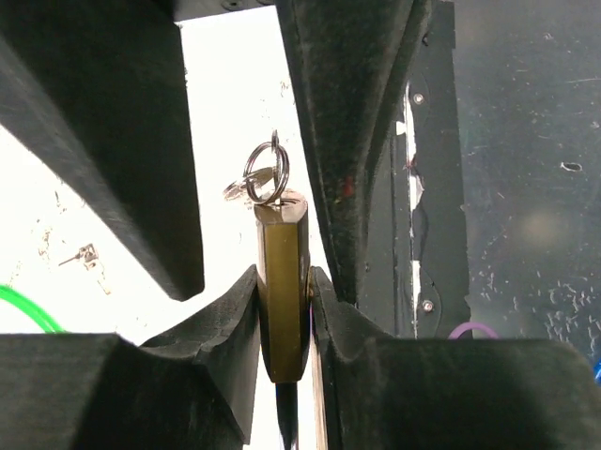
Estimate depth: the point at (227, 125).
419 mm
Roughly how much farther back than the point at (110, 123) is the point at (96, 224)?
318 mm
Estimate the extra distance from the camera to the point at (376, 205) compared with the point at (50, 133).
349 mm
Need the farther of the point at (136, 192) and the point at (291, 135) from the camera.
the point at (291, 135)
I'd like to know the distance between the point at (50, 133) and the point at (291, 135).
370 mm
